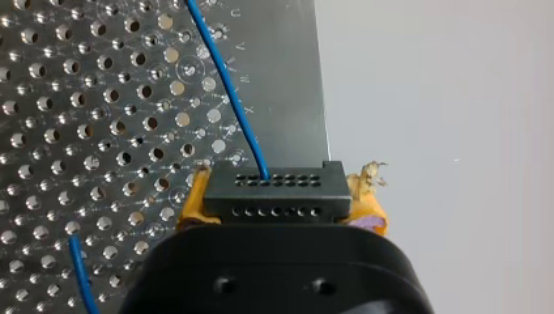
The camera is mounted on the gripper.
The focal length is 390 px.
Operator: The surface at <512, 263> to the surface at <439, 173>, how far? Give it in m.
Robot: 0.100
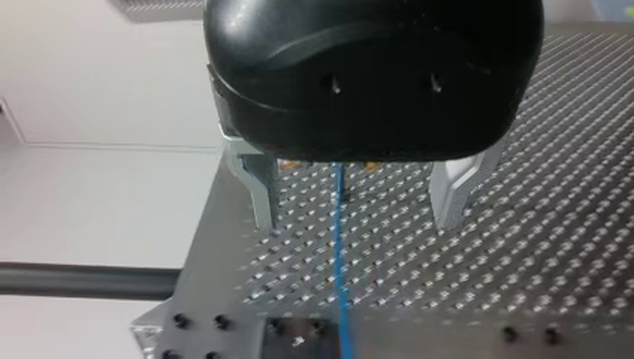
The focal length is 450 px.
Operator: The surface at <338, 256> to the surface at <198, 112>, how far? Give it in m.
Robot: 1.276
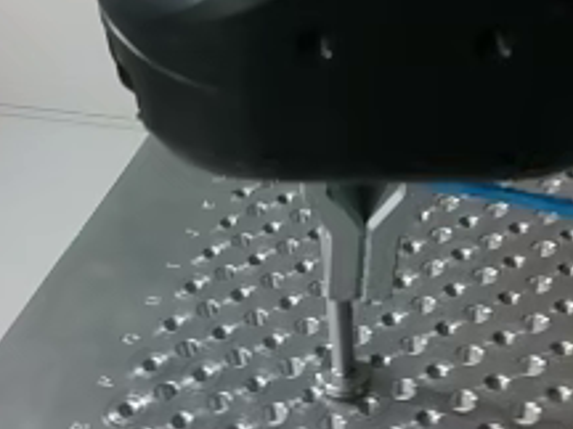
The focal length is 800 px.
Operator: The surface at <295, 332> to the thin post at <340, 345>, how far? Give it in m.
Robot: 0.038
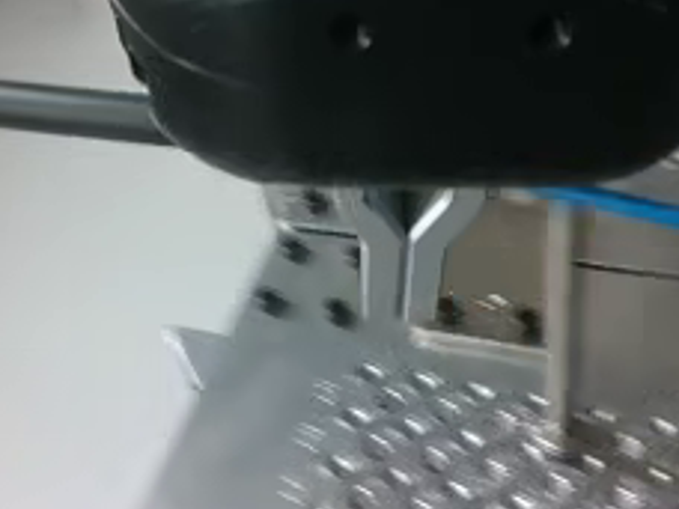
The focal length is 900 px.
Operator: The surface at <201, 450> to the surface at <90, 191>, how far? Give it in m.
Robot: 1.297
